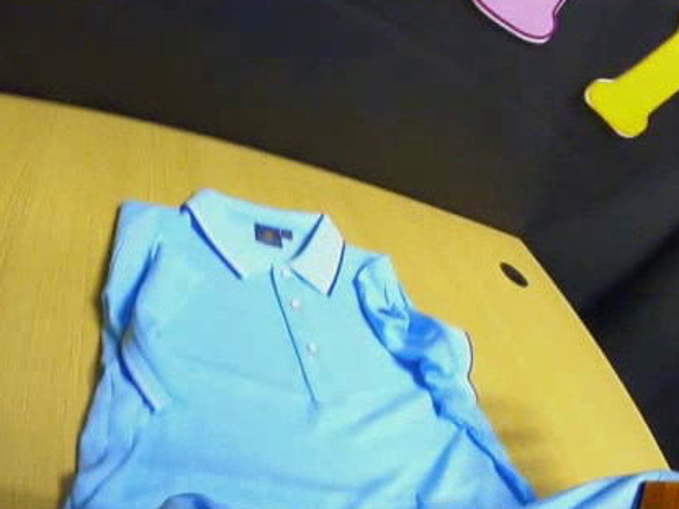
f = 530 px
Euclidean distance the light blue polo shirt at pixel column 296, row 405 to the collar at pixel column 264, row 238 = 0.214 m
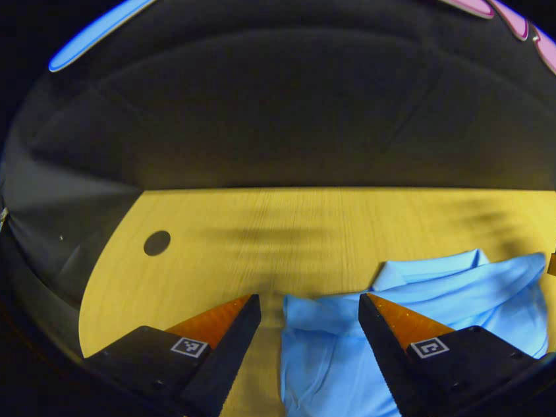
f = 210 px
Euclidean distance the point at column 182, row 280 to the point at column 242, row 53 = 0.299 m
